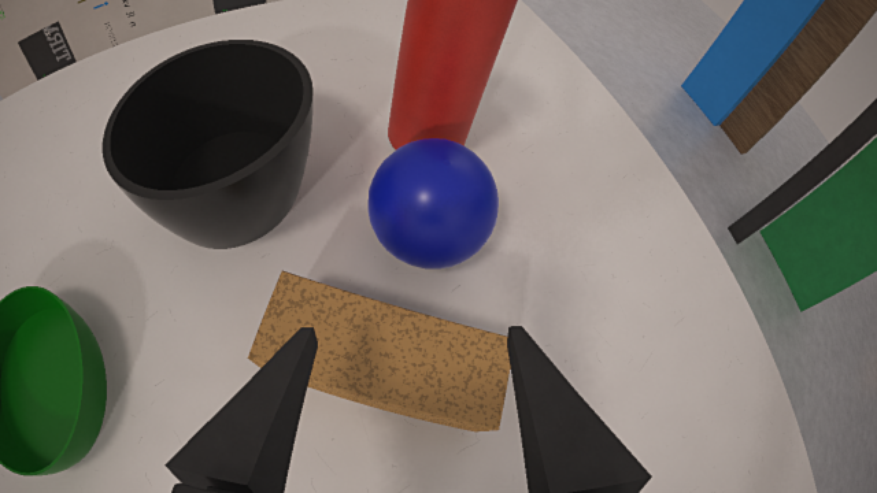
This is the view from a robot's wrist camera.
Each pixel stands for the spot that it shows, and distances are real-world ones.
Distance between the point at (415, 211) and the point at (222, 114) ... 15.8 cm
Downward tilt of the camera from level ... 60 degrees
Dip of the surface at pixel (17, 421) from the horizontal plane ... 0 degrees
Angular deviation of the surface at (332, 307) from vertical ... 90 degrees
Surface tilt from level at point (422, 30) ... 90 degrees
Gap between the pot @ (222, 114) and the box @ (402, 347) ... 3.3 cm
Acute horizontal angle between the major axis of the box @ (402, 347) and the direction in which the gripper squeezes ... 14 degrees
